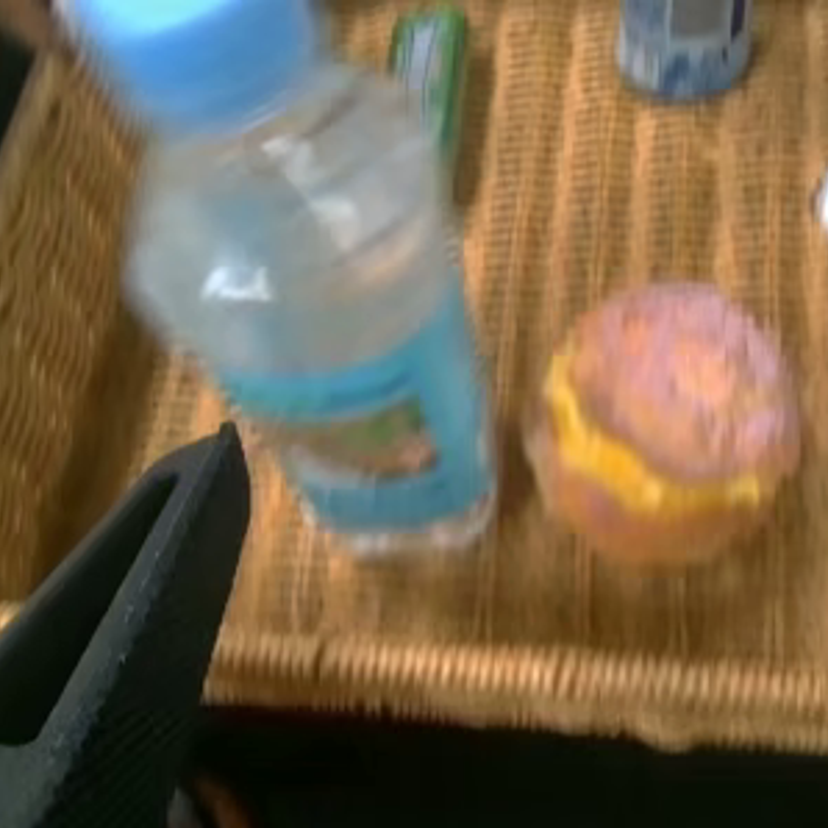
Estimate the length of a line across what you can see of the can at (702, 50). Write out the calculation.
True size ≈ 4.7 cm
Edge pixels: (618, 50), (751, 50)
Size in pixels = 751 - 618 = 133 px
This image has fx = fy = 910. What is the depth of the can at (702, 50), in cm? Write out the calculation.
Distance from the camera = focal length × true size / size in pixels = 910 × 4.7 / 133 = 32.2 cm
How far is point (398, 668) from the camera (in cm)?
20.4
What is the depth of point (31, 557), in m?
0.292
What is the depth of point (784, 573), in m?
0.269
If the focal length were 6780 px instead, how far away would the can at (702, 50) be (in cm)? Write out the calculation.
Distance from the camera = focal length × true size / size in pixels = 6780 × 4.7 / 133 = 239.6 cm
